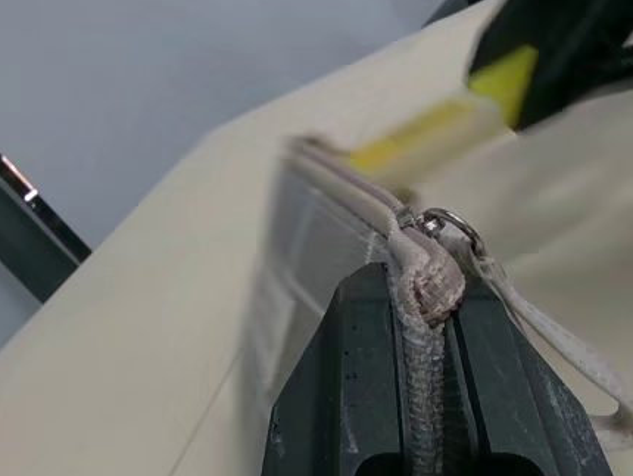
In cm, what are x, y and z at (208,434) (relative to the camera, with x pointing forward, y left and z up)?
(30.1, 5.5, -10.0)

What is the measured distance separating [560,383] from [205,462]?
0.249 meters

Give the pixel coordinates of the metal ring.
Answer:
(452, 229)

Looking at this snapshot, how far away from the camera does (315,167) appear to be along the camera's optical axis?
5.47 inches

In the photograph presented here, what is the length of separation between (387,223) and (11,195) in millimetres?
900

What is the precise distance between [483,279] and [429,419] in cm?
2.3

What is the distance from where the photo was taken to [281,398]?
0.068 m

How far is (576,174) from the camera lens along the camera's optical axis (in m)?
0.285

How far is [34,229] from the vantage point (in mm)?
892

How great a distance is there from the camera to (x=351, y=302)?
7.5 centimetres

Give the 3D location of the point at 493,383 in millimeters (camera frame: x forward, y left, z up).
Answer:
(64, -20, -16)

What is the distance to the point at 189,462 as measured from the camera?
0.957ft

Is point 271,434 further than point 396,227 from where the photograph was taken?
No

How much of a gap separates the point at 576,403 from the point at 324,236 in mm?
76

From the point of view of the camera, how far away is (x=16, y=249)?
0.893 metres

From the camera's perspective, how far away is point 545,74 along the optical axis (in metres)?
0.177

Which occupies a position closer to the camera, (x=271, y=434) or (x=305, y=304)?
(x=271, y=434)

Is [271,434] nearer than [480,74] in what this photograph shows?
Yes
